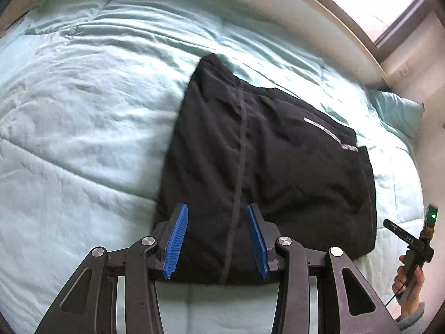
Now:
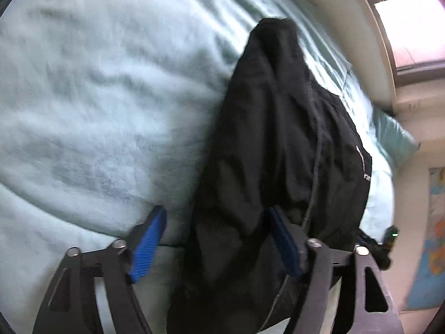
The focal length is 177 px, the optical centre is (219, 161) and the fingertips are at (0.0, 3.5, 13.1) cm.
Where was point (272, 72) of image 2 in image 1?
[199, 90]
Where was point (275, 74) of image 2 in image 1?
[201, 91]
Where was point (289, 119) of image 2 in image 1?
[217, 113]
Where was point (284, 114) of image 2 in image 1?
[211, 111]
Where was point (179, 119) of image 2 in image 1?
[160, 131]
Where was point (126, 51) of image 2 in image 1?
[128, 103]
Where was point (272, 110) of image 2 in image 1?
[202, 112]
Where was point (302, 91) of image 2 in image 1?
[225, 93]
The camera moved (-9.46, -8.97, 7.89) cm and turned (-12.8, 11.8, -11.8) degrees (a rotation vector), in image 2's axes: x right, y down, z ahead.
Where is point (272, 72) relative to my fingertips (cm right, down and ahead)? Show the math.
Match in image 1: (199, 90)
Lens distortion: too large to triangulate
Estimated depth ≈ 12.3 cm
Right of the camera ≈ 4.2 cm
Down from the camera ≈ -7.0 cm
From the fingertips = (right, down, depth) - fingertips = (4.2, -7.0, 12.3) - (0.0, 3.5, 13.1) = (4.2, -10.5, -0.8) cm
Is that point where the fingertips would close? no
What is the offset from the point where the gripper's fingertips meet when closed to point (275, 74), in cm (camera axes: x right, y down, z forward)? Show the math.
Match in image 1: (201, 91)
Lens distortion: too large to triangulate
Estimated depth ≈ 12.4 cm
Right of the camera ≈ 4.5 cm
Down from the camera ≈ -6.9 cm
From the fingertips = (right, down, depth) - fingertips = (4.5, -6.9, 12.4) - (0.0, 3.5, 13.1) = (4.5, -10.4, -0.7) cm
Is that point where the fingertips would close? no
